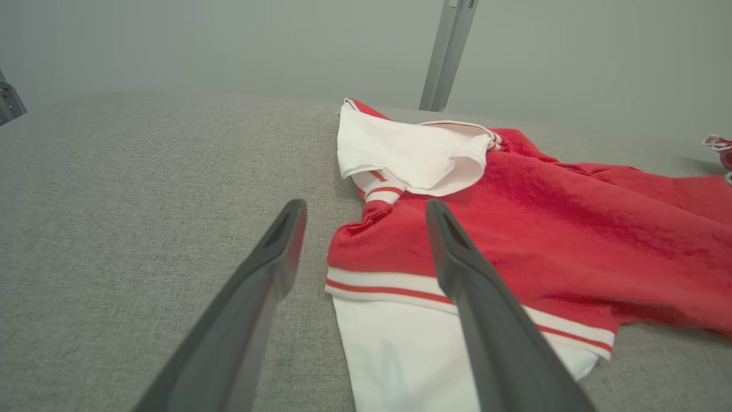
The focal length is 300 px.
Comparing the metal post at (451, 43) with pixel (528, 345), the object at greater depth is the metal post at (451, 43).
Comparing pixel (392, 247) with pixel (67, 45), the object at greater depth is pixel (67, 45).
Comparing pixel (367, 58) with pixel (456, 274), the object at greater depth is pixel (367, 58).
Comparing pixel (459, 391) with pixel (512, 43), the object at greater depth is pixel (512, 43).
